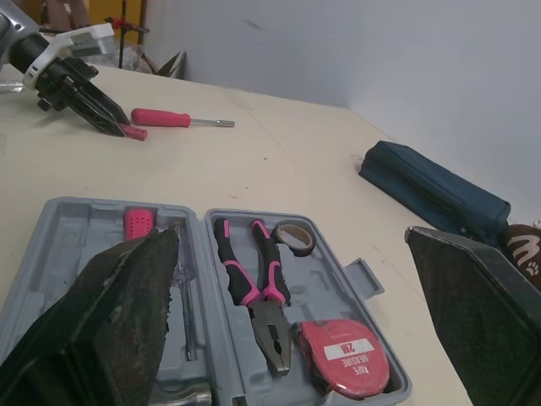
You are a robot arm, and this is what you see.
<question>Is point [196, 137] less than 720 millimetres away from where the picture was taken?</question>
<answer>yes</answer>
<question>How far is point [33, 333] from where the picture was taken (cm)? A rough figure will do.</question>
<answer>It's 5 centimetres away.</answer>
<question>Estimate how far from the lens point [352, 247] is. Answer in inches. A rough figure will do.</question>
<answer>Looks like 15 inches.</answer>
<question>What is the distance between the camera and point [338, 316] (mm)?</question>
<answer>Roughly 272 millimetres.</answer>
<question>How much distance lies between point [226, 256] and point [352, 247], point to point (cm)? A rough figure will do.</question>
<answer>It comes to 17 centimetres.</answer>
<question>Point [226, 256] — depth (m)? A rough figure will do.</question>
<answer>I'd estimate 0.28 metres.</answer>
